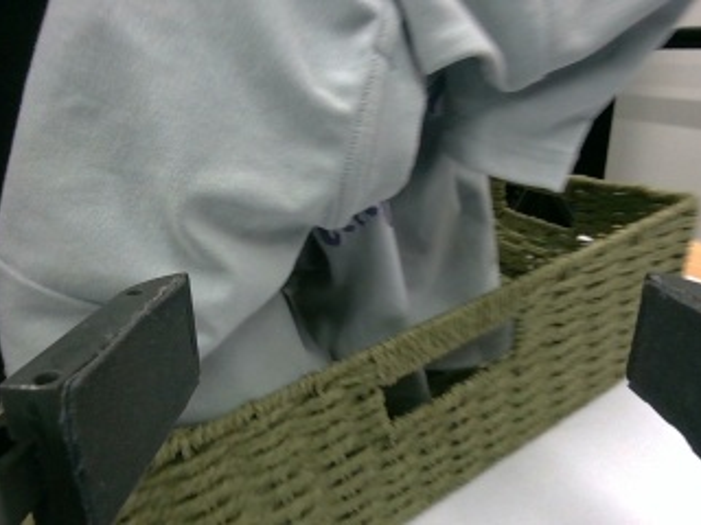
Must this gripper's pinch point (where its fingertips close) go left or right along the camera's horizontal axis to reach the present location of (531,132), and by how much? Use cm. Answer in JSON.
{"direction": "right", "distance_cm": 6.5}

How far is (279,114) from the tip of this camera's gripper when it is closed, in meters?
0.083

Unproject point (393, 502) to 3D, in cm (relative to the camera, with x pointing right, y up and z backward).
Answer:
(2.2, -12.3, -24.1)

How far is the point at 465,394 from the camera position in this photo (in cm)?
23.8

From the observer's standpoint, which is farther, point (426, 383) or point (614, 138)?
point (614, 138)

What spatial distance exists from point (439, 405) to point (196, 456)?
0.374ft

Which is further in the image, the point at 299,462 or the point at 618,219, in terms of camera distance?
the point at 618,219

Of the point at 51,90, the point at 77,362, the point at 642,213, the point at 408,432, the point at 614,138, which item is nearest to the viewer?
the point at 77,362

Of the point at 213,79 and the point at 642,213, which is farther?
the point at 642,213

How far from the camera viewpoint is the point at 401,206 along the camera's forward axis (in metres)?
0.250

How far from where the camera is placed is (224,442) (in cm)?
18.3

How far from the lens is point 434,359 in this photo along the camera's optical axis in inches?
9.22

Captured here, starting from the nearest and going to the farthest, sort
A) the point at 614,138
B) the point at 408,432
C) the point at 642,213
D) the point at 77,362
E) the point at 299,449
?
1. the point at 77,362
2. the point at 299,449
3. the point at 408,432
4. the point at 642,213
5. the point at 614,138

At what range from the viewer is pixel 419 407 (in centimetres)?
22.6

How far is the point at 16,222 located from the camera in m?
0.147

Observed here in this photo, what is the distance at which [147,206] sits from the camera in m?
0.153

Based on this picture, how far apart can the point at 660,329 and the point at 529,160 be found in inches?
5.43

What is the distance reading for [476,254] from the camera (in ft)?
0.891

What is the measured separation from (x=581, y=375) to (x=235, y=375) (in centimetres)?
21.0

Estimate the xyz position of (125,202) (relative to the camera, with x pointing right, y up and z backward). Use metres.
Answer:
(-0.070, 0.019, -0.151)

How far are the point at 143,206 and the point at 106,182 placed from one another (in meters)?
0.013

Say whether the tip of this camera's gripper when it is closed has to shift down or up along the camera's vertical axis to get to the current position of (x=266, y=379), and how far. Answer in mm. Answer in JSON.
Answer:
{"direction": "down", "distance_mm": 41}

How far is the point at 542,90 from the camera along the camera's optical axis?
0.193 metres

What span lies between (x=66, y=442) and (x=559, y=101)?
201 mm

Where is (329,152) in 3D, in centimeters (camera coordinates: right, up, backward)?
(-0.7, 3.8, -16.4)

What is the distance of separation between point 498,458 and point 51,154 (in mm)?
263

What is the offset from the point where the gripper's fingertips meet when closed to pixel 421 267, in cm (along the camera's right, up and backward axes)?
(2.6, 0.6, -15.0)
